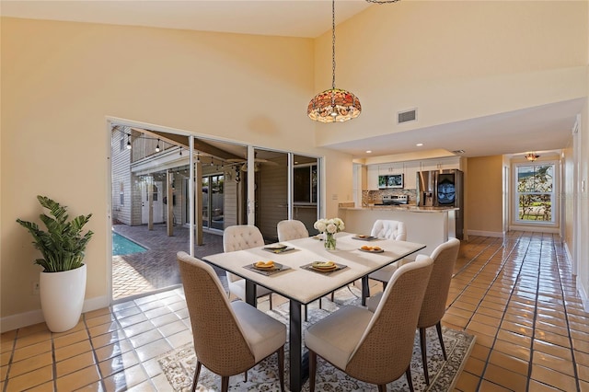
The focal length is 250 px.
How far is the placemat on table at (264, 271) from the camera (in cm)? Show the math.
Edges: (244, 268), (291, 268)
Actual size ≈ 33.3 cm
Size in pixels = 291 − 244 = 47 px
Depth = focal length × actual size / size in pixels = 250 × 33.3 / 47 = 177.1 cm
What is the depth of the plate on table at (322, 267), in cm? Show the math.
Edges: (311, 267), (337, 266)
Actual size ≈ 18.8 cm
Size in pixels = √((337 − 311)² + (267 − 266)²) = 26 px
Depth = focal length × actual size / size in pixels = 250 × 18.8 / 26 = 180.8 cm
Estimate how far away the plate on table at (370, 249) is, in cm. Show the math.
Edges: (359, 248), (384, 250)
Actual size ≈ 23.2 cm
Size in pixels = √((384 − 359)² + (250 − 248)²) = 25 px
Depth = focal length × actual size / size in pixels = 250 × 23.2 / 25 = 232.0 cm
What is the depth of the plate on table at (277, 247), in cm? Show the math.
Edges: (263, 247), (287, 245)
Actual size ≈ 24.0 cm
Size in pixels = √((287 − 263)² + (247 − 245)²) = 24 px
Depth = focal length × actual size / size in pixels = 250 × 24.0 / 24 = 250.0 cm
